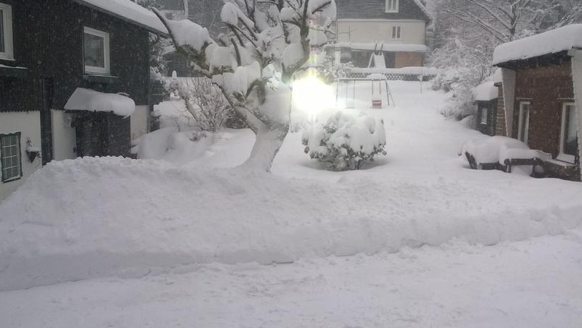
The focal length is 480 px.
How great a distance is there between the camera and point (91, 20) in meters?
14.2

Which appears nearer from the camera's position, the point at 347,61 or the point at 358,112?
the point at 358,112

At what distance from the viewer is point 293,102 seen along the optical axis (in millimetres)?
23706

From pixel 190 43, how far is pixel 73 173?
9.52ft

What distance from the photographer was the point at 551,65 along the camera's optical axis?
12557mm

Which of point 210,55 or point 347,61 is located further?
point 347,61

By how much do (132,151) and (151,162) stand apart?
932 cm

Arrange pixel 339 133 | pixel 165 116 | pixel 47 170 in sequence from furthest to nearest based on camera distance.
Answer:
pixel 165 116 > pixel 339 133 > pixel 47 170

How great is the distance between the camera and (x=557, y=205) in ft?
26.7

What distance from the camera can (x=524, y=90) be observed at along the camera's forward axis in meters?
14.3

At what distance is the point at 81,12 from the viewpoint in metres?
13.8

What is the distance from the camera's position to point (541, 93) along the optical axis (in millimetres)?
13283

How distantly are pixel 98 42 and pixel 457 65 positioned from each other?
22.7 m

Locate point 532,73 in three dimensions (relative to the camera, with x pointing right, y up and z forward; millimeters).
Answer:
(7001, 2635, 13719)

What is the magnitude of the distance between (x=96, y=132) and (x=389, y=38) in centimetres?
3255

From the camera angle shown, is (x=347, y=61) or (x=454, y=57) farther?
(x=347, y=61)

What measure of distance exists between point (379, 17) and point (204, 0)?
15.0 metres

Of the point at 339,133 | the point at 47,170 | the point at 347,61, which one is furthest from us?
the point at 347,61

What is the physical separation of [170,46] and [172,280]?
24.9 metres

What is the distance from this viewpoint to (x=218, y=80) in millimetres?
8607

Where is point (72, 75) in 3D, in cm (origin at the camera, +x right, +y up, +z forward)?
(-591, 240, 1339)

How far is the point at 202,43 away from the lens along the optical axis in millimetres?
8521

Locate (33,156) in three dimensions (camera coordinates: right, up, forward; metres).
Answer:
(-6.08, 0.18, 11.73)
